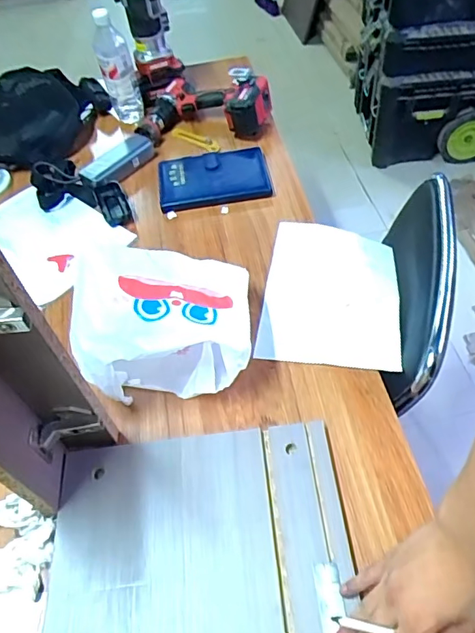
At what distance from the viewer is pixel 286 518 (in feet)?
1.854

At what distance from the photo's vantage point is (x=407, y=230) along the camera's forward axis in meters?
0.846

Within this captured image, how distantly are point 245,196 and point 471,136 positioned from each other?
1448 mm

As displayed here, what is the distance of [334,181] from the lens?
1948 millimetres

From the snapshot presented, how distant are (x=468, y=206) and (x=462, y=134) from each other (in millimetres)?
317

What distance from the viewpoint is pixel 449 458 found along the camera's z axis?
132.2cm

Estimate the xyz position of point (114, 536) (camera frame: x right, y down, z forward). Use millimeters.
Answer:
(-139, 249, 560)

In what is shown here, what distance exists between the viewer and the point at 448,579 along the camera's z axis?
1.380 feet

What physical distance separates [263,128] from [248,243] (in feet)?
1.082

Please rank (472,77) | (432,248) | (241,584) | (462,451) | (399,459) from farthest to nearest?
(472,77), (462,451), (432,248), (399,459), (241,584)

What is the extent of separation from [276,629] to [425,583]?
16.4 cm

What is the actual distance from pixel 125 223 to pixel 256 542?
1.963ft

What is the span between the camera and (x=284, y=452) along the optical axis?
61.1cm

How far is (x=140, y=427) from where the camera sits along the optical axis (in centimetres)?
66.2

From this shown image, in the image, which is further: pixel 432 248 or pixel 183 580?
pixel 432 248

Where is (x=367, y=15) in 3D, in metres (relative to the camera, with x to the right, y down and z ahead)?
(0.514, -1.188, 1.937)

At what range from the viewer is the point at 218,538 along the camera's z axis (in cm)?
55.4

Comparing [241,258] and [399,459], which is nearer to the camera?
[399,459]

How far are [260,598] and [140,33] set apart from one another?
3.362 feet

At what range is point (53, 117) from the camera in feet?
3.459

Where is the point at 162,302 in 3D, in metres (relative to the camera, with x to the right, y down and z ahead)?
(-0.095, -0.018, 0.629)

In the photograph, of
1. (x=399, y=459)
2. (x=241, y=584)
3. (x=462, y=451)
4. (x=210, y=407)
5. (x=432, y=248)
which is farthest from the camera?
(x=462, y=451)
